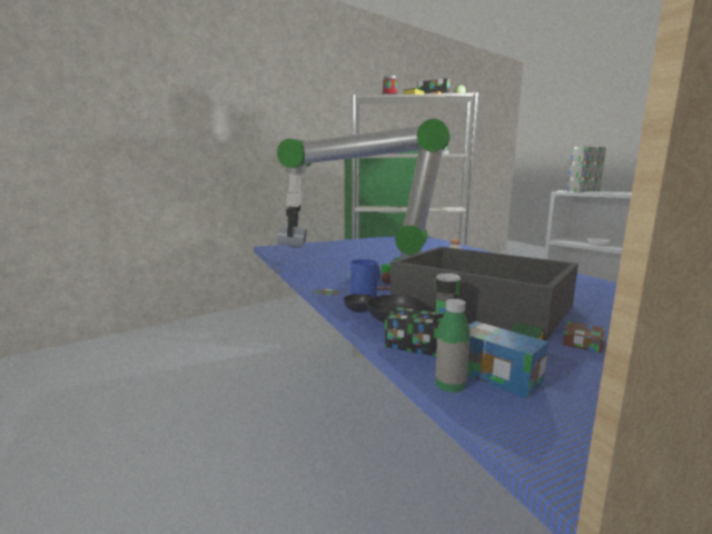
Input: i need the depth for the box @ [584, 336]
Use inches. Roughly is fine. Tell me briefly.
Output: It's 32 in away.
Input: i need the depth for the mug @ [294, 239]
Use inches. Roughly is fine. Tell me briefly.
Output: It's 61 in away.
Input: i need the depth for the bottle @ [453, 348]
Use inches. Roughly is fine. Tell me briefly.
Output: It's 25 in away.
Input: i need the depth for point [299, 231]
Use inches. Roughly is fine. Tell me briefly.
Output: It's 61 in away.
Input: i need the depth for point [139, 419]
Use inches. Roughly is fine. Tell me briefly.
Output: It's 70 in away.
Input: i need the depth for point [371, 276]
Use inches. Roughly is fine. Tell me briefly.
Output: It's 43 in away.
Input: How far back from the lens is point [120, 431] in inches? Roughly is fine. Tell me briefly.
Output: About 67 in.
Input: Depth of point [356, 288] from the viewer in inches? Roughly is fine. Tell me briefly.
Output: 43 in, roughly.
